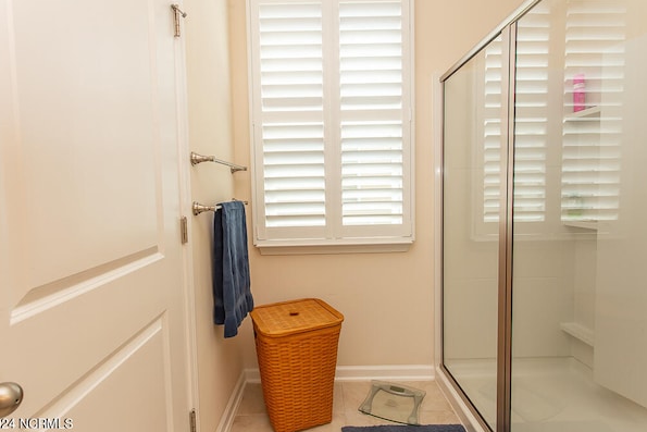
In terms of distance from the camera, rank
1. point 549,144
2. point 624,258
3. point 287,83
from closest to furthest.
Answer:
point 624,258, point 549,144, point 287,83

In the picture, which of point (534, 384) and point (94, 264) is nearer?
point (94, 264)

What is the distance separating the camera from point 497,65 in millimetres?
1449

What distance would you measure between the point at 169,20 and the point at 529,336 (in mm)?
1693

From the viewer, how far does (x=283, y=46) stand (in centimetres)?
191

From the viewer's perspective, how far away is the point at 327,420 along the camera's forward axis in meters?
1.69

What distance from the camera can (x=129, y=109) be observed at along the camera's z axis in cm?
84

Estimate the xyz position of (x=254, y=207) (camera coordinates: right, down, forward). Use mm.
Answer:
(-394, -51, 1979)

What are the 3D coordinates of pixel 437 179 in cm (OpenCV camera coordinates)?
(67, -22, 203)

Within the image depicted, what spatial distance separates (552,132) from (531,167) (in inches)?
5.4

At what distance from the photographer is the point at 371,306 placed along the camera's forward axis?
2081 mm

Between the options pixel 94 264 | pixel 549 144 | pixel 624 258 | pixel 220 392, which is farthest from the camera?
pixel 220 392

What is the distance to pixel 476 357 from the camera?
5.55 feet

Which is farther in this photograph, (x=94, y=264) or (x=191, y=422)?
(x=191, y=422)

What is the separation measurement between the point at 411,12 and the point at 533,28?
848 millimetres

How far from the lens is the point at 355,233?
2004 millimetres

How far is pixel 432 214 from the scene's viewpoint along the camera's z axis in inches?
80.9

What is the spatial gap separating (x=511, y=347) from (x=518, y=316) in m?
0.13

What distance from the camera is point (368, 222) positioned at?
2.00 metres

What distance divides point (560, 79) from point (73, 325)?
5.10ft

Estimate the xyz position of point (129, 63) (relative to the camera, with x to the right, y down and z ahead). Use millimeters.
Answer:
(-480, -378, 849)

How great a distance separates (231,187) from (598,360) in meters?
1.71

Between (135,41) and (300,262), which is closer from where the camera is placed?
(135,41)
